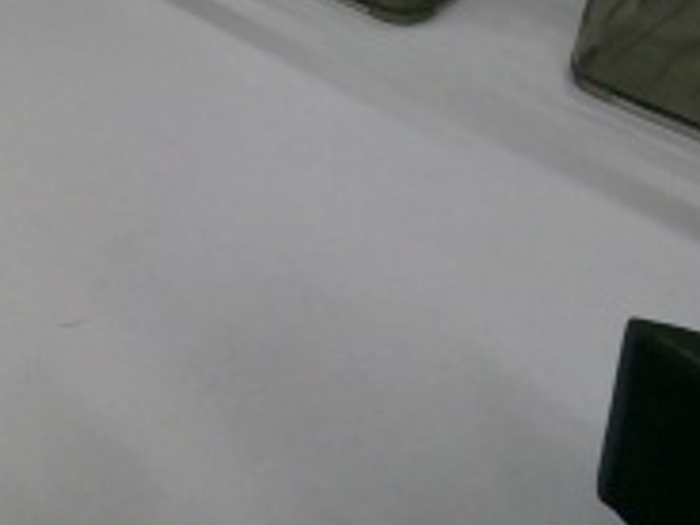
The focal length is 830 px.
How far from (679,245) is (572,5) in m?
0.089

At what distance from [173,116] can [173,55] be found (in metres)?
0.026

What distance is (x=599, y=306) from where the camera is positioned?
6.70 inches

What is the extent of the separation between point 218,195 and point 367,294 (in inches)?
1.67

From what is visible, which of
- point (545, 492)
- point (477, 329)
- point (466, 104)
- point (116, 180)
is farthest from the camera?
point (466, 104)

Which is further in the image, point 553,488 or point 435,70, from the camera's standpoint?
point 435,70

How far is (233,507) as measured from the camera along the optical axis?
135 millimetres

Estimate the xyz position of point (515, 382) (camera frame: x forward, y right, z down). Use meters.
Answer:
(0.157, 0.029, 0.022)

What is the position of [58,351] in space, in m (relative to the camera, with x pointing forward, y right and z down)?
(0.154, -0.056, 0.017)

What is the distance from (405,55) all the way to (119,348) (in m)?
0.114

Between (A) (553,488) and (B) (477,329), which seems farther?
(B) (477,329)

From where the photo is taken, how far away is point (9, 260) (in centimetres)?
16.9

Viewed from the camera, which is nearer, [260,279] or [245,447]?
[245,447]

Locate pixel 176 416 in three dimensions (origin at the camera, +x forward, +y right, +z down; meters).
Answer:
(0.146, -0.031, 0.028)

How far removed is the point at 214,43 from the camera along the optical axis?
0.739 feet

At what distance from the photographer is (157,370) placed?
153 mm

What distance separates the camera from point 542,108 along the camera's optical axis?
0.210 metres

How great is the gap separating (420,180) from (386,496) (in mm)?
78

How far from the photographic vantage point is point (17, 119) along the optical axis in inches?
7.88

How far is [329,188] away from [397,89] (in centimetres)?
4.0

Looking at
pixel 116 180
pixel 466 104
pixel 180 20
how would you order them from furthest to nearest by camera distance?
pixel 180 20
pixel 466 104
pixel 116 180

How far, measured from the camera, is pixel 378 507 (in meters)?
0.138

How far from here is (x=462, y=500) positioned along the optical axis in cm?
14.0
